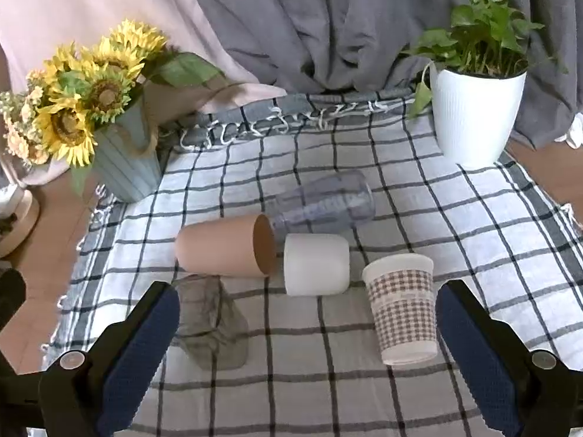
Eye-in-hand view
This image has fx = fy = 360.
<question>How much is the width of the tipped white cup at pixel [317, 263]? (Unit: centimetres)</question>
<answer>It measures about 6.7 cm.</answer>
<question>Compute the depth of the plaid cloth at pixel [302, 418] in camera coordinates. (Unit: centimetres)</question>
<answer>Roughly 28.7 cm from the viewpoint.</answer>
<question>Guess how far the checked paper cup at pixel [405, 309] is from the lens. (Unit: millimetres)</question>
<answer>Its depth is about 299 mm.</answer>
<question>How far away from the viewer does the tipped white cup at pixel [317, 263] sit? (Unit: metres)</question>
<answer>Approximately 0.355 m.</answer>
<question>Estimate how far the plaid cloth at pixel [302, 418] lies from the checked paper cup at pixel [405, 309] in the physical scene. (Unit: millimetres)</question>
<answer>I'd say 141 mm.</answer>
